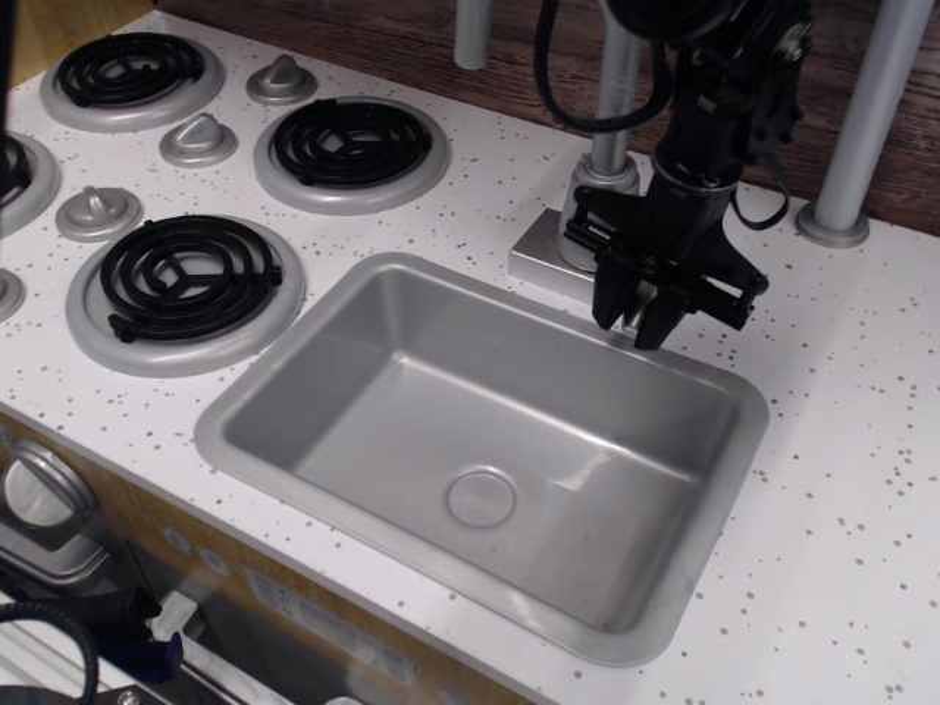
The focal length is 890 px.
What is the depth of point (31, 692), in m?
0.259
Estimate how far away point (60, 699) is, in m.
0.258
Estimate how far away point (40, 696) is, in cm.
25.9
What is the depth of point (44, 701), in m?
0.258
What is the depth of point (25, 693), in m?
0.259
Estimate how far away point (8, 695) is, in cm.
25.9
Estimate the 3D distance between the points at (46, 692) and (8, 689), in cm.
1.1
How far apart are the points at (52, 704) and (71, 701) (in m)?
0.005
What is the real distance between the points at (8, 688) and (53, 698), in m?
0.015
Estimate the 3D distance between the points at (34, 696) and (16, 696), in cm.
0.5
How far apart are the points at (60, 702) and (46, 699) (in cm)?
0.5
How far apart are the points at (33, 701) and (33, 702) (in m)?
0.000
